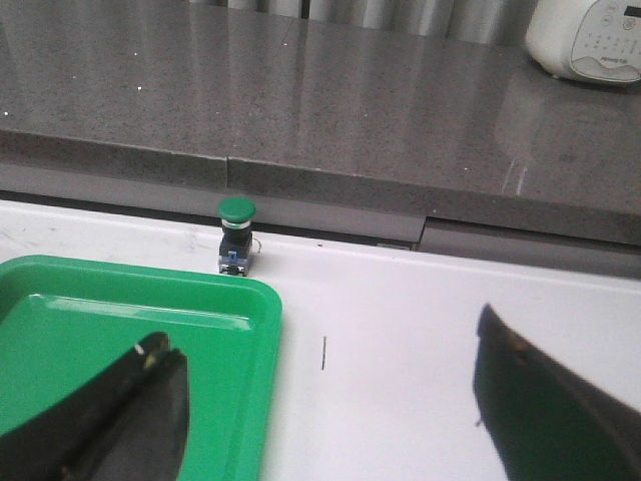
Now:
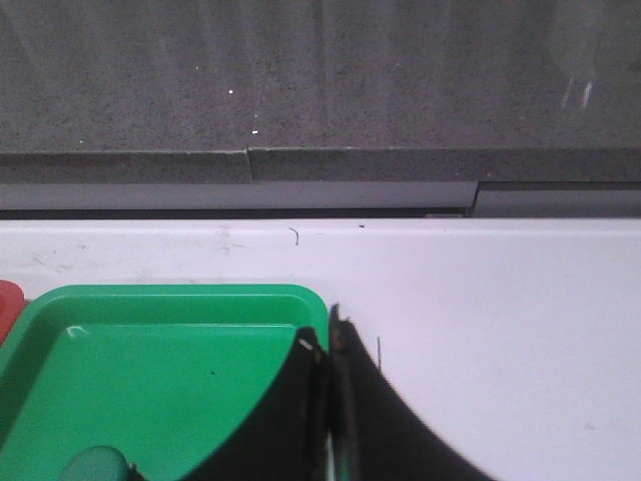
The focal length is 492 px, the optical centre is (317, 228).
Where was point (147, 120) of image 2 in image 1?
[138, 123]
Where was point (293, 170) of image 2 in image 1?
[266, 184]
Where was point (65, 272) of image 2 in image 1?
[32, 247]
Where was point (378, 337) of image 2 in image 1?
[324, 336]
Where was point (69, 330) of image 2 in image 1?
[30, 297]
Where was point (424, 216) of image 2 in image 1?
[375, 245]
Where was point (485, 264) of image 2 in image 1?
[424, 288]
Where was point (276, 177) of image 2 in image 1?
[249, 188]
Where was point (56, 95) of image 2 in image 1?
[53, 91]
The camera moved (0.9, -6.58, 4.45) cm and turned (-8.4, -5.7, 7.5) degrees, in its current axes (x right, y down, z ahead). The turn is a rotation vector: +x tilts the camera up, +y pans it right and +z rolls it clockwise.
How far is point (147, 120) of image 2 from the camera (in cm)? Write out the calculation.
In image 1: (138, 123)
Lens distortion: small
Without the rotation = (138, 123) rotated by (8.4, 5.7, -7.5) degrees = (169, 71)
Shift in y = 71 − 120 = -49 px
Pixels from centre = 71 − 228 = -157 px
Depth = (focal length × move down − pixels from centre × move ahead) / shift = (492 × (-6.58) − (-157) × 4.45) / (-49) = (-3237.36 − (-698.65)) / (-49) = -2538.71 / (-49) = 51.8 cm
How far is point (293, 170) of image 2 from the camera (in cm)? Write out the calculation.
In image 1: (266, 184)
Lens distortion: small
Without the rotation = (266, 184) rotated by (8.4, 5.7, -7.5) degrees = (304, 114)
Shift in y = 114 − 170 = -56 px
Pixels from centre = 114 − 228 = -114 px
Depth = (focal length × move down − pixels from centre × move ahead) / shift = (492 × (-6.58) − (-114) × 4.45) / (-56) = (-3237.36 − (-507.3)) / (-56) = -2730.06 / (-56) = 48.8 cm
